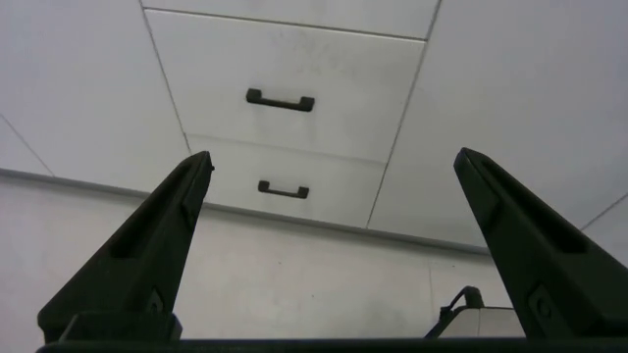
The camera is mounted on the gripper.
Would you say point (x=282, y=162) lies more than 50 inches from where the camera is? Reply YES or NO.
NO
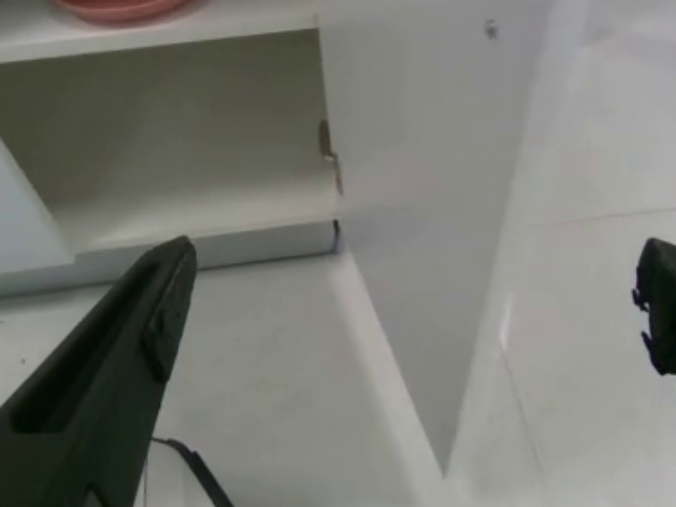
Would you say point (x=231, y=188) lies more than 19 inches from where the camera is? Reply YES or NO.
YES
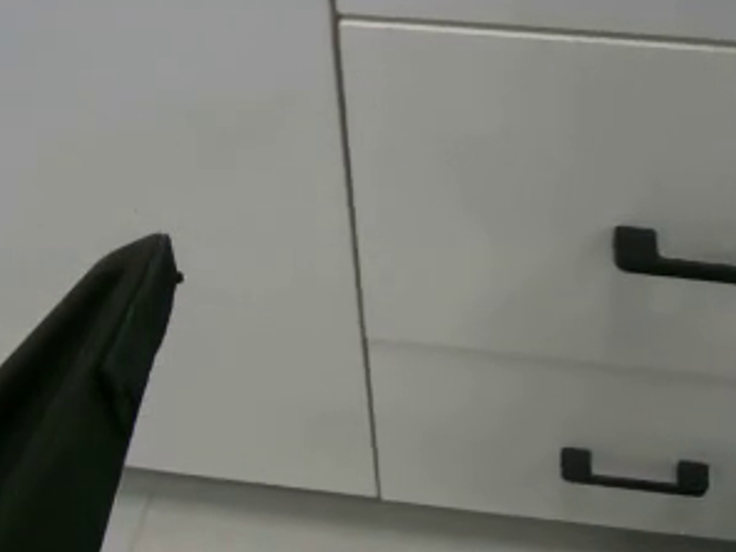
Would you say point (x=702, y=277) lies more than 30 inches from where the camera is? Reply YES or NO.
NO
